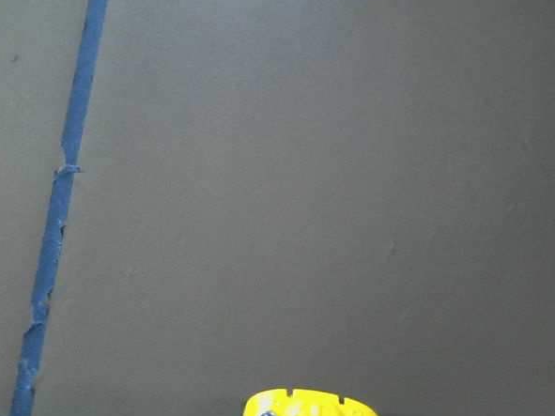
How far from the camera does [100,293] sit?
0.688 feet

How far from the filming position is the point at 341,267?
0.684 ft

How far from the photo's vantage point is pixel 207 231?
0.213m

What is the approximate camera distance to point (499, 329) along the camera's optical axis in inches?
7.98

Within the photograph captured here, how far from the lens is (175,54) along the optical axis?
22.6 cm

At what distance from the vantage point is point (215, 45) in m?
0.226

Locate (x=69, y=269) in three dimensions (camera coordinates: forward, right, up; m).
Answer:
(0.212, -0.101, -0.030)

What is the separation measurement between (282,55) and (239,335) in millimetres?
141

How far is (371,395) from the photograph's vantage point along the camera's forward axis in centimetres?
20.0

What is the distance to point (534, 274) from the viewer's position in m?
0.206

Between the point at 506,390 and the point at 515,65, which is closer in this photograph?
the point at 506,390

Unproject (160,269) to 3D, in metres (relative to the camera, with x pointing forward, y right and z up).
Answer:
(0.211, -0.057, -0.030)

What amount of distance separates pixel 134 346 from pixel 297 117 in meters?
0.136

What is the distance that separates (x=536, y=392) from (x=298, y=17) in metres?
0.215

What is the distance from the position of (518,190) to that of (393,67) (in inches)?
3.39

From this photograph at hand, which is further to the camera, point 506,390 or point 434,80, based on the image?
point 434,80
